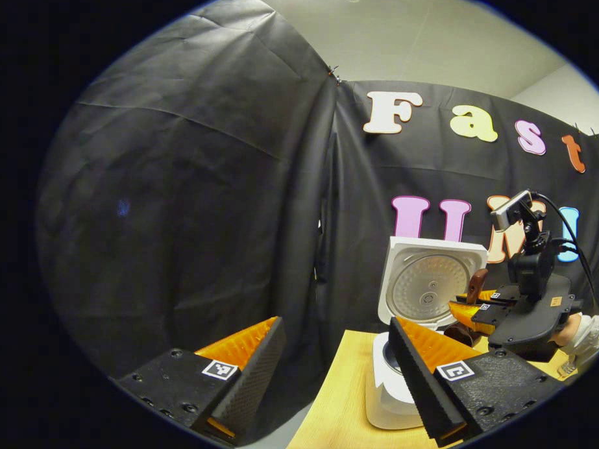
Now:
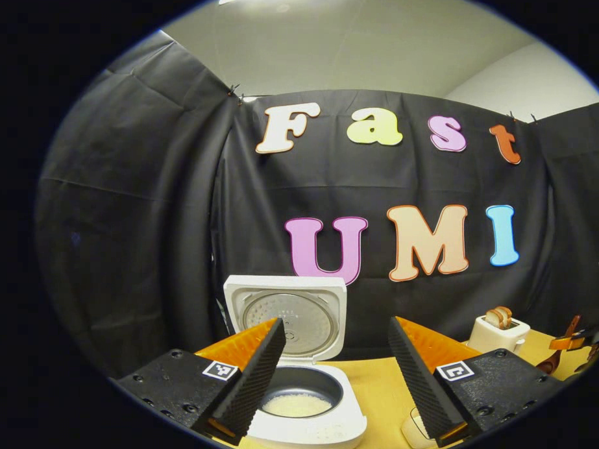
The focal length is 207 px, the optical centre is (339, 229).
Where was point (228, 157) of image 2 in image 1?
[338, 132]
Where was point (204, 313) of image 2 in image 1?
[305, 285]
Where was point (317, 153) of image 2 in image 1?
[424, 139]
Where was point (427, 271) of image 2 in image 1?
[511, 257]
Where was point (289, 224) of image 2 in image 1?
[396, 201]
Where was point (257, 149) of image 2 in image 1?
[365, 128]
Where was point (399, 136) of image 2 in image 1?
[495, 134]
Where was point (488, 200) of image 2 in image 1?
[561, 201]
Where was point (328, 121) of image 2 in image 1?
[431, 111]
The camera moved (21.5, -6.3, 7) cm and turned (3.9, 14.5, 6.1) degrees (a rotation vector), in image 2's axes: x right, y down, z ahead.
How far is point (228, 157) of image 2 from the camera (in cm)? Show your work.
Same point in image 1: (338, 132)
Lens distortion: too large to triangulate
Depth by eye ≈ 73.9 cm
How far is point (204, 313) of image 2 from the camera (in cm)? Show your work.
Same point in image 1: (305, 285)
Lens distortion: too large to triangulate
Depth by eye ≈ 56.2 cm
